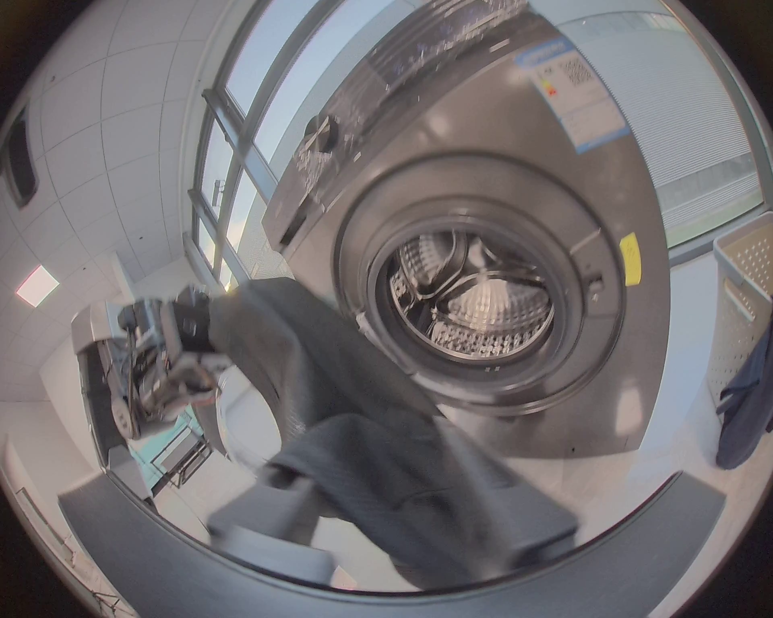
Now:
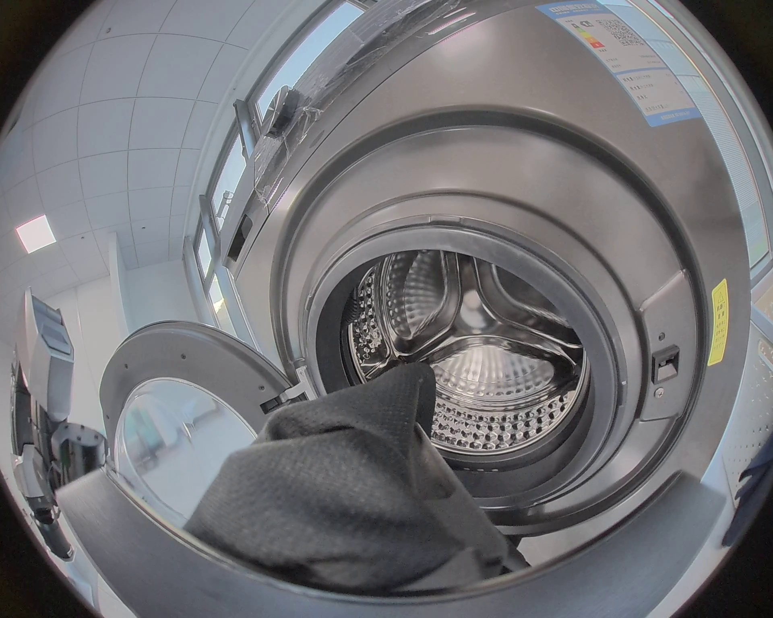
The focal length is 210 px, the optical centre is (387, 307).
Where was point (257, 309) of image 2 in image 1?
[315, 281]
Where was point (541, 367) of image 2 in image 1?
[539, 295]
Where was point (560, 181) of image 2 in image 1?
[515, 188]
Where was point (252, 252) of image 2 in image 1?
[308, 239]
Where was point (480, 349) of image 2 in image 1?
[488, 284]
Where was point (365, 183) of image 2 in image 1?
[401, 190]
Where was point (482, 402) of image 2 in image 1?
[494, 327]
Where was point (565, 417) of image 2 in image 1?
[548, 323]
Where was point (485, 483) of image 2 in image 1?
[500, 375]
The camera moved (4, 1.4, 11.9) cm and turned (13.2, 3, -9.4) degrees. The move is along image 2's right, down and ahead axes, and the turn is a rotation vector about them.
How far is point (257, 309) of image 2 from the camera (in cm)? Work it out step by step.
In image 1: (315, 281)
Lens distortion: too large to triangulate
Depth by eye ≈ 31.0 cm
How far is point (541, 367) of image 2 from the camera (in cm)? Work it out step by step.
In image 1: (539, 295)
Lens distortion: too large to triangulate
Depth by eye ≈ 37.1 cm
